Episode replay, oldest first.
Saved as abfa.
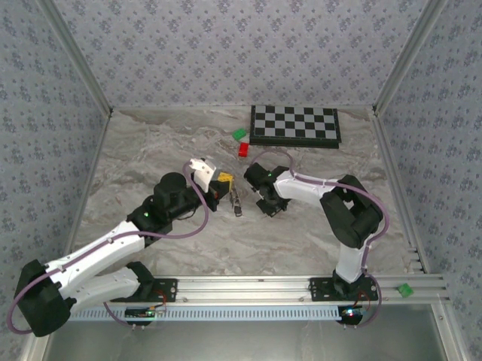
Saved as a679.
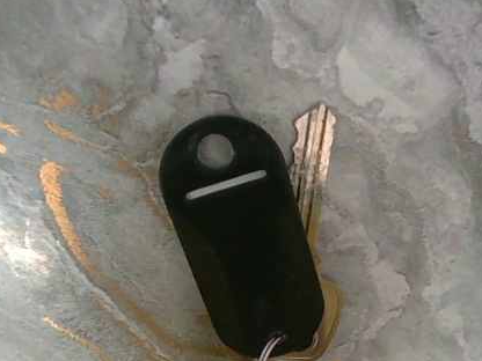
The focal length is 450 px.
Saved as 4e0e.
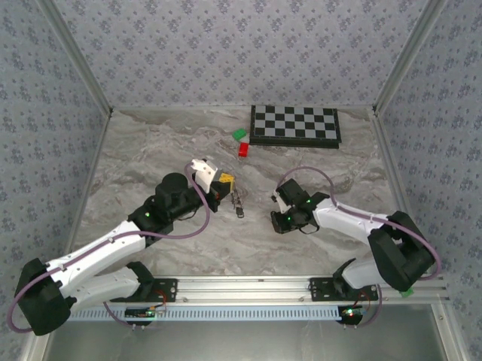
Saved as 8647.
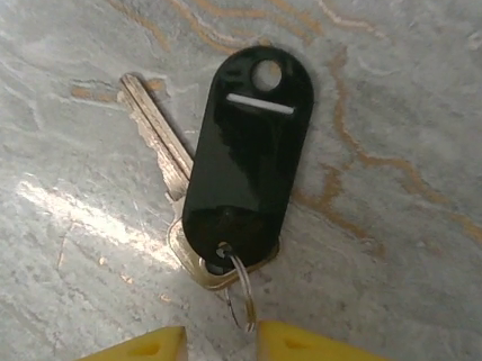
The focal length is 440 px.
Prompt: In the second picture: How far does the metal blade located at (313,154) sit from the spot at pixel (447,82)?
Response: The distance separating the spot at pixel (447,82) and the metal blade located at (313,154) is roughly 3cm.

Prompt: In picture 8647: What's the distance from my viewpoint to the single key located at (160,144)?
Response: Measured from the camera, the single key located at (160,144) is 10cm away.

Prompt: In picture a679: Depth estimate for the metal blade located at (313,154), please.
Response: The metal blade located at (313,154) sits 8cm from the camera.

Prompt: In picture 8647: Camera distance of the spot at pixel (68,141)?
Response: Seen from the camera, the spot at pixel (68,141) lies at a depth of 10cm.

